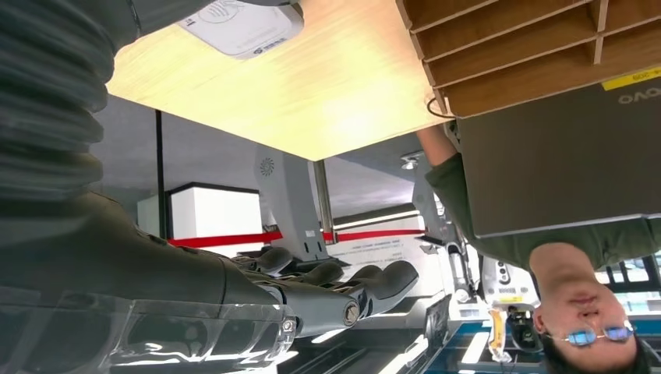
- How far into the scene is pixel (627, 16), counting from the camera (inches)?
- 7.6 in
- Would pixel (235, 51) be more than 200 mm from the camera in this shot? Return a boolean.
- true
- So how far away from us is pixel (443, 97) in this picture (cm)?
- 25.8 cm
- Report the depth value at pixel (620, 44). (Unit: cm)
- 21.6 cm
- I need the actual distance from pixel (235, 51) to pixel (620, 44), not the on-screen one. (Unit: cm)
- 29.3 cm
